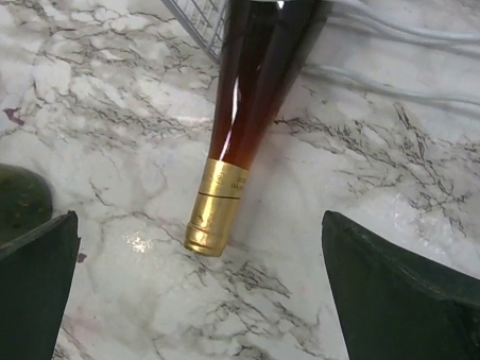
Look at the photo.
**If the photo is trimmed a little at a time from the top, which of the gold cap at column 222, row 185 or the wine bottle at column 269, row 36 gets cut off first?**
the wine bottle

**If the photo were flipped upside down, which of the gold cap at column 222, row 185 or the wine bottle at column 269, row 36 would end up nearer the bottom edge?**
the wine bottle

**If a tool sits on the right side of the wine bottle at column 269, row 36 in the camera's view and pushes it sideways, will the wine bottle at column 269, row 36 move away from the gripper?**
no

